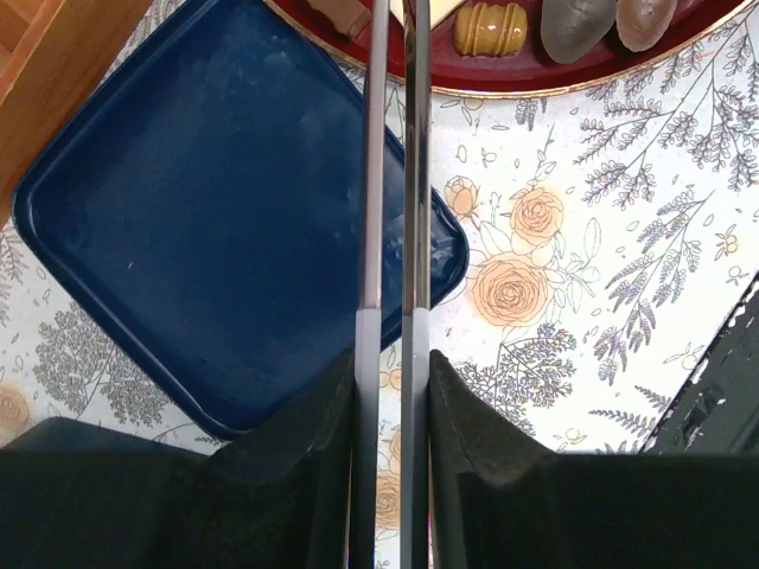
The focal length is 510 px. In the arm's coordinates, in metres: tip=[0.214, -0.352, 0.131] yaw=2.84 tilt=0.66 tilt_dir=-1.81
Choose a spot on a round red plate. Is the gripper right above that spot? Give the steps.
Round red plate: at (525, 74)
Going straight down, the gripper lands at: (407, 277)
Offset right in the image ~ 0.054 m
Offset up in the image ~ 0.099 m
Image right, in the arm's axes = (cos(yaw), sin(yaw)) = (cos(2.84), sin(2.84)) = (-0.955, 0.297)
Image up, in the arm's axes = (-sin(yaw), cos(yaw)) = (-0.297, -0.955)
Move = offset right * image right + offset up * image up = 0.054 * (-0.955, 0.297) + 0.099 * (-0.297, -0.955) = (-0.081, -0.079) m
Target = tip + move = (0.214, -0.352) + (-0.081, -0.079) = (0.133, -0.431) m
Length of the move = sqrt((-0.081)**2 + (-0.079)**2) = 0.113 m
Lined up (within 0.02 m)? 0.113 >= 0.02, so no
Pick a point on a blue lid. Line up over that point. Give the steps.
Blue lid: at (190, 192)
Going straight down, the gripper lands at: (407, 277)
Offset right in the image ~ -0.114 m
Offset up in the image ~ 0.043 m
Image right, in the arm's axes = (cos(yaw), sin(yaw)) = (cos(2.84), sin(2.84)) = (-0.955, 0.297)
Image up, in the arm's axes = (-sin(yaw), cos(yaw)) = (-0.297, -0.955)
Move = offset right * image right + offset up * image up = -0.114 * (-0.955, 0.297) + 0.043 * (-0.297, -0.955) = (0.096, -0.075) m
Target = tip + move = (0.214, -0.352) + (0.096, -0.075) = (0.310, -0.427) m
Length of the move = sqrt(0.096**2 + (-0.075)**2) = 0.122 m
Lined up before the move (within 0.02 m)? 0.122 >= 0.02, so no
